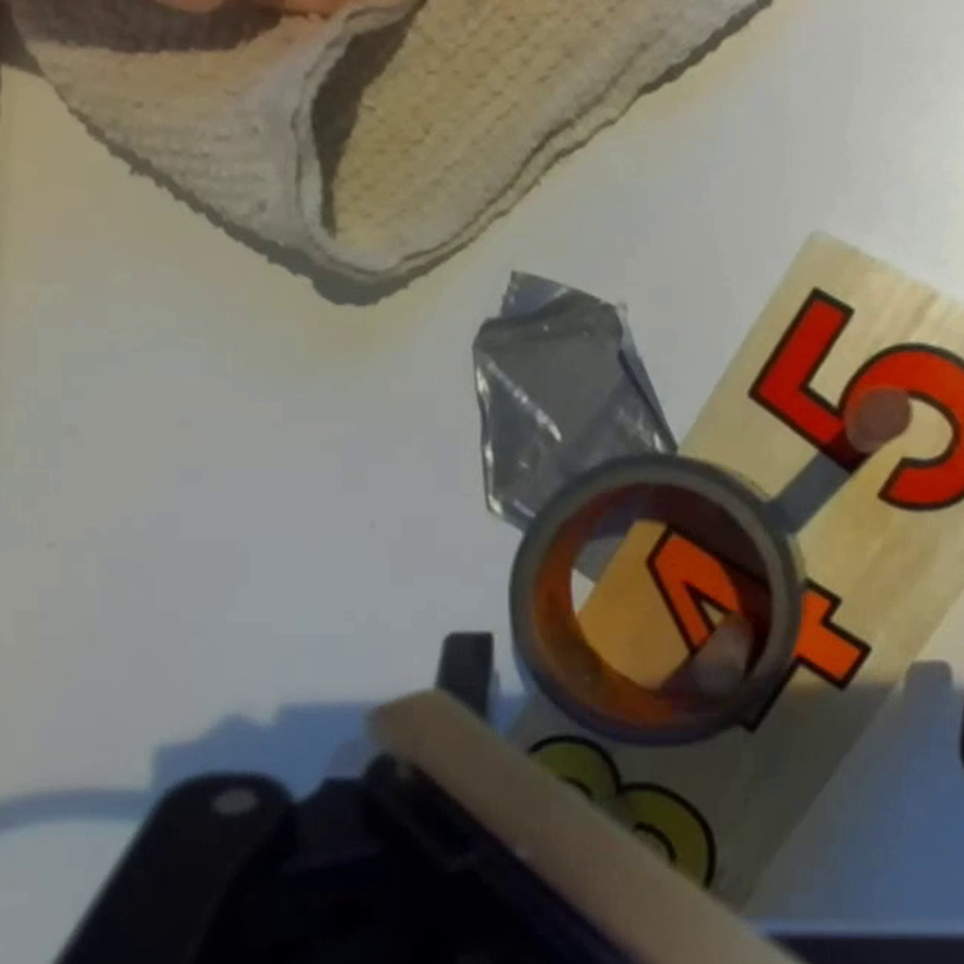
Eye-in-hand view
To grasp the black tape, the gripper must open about 4.8 centimetres.
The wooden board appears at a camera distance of 18.8 centimetres.
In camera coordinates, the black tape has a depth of 19.3 centimetres.
